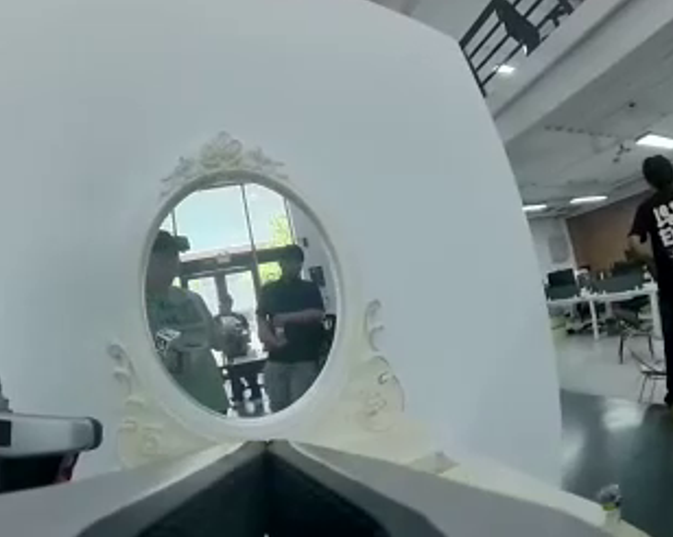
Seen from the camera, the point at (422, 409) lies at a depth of 75.9 cm.
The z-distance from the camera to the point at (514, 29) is 260.6 cm.
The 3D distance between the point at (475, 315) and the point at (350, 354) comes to 36.6 cm.
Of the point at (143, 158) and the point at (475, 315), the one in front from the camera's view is the point at (143, 158).
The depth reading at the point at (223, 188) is 73.9 cm.
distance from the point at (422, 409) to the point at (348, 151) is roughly 64.8 cm
